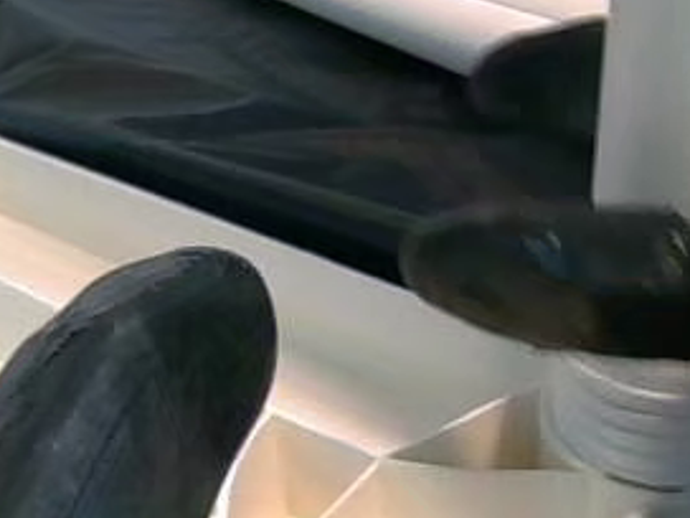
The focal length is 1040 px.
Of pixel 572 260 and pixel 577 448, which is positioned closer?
pixel 572 260

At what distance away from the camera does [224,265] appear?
0.100 metres

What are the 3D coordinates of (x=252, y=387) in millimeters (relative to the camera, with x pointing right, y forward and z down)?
(-8, 98, 12)

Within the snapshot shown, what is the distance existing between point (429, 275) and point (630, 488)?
0.228ft

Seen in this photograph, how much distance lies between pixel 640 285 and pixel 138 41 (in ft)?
1.239

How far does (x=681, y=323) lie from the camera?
16.8 centimetres

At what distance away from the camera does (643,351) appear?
172 millimetres

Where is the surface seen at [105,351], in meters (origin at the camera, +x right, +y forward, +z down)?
(-0.017, 0.077, 0.007)

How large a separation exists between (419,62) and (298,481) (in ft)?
0.842

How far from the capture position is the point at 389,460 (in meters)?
0.222

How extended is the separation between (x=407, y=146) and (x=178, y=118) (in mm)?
91

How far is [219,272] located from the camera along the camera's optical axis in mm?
97

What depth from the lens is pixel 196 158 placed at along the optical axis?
1.206 feet

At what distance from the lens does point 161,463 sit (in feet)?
0.250

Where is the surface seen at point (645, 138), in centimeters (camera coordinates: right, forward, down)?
(5.7, 19.0, -2.3)

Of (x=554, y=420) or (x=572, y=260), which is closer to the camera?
(x=572, y=260)

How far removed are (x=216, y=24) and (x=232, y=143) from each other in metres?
0.150

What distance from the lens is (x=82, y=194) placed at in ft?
1.059

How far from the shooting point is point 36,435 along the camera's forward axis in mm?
69

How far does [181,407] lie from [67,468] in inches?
0.56
